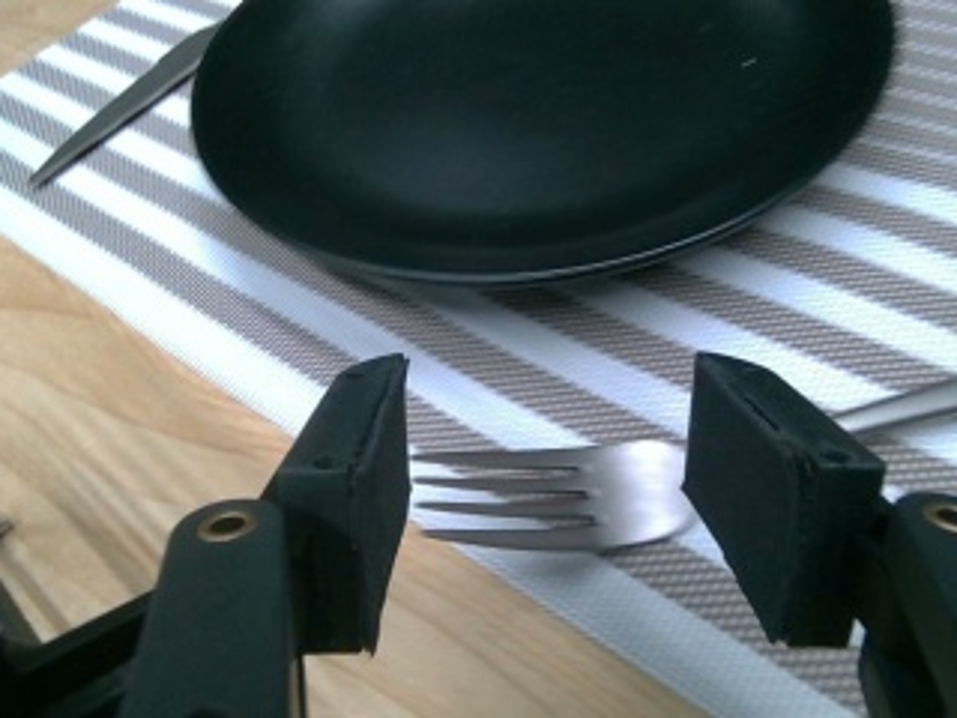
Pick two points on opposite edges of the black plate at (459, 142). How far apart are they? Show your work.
True size ≈ 17.5 cm
Edges: (195, 142), (847, 142)
Size in pixels = 847 - 195 = 652 px
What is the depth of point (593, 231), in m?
0.164
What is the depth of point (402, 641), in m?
0.132
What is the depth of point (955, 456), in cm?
13.6
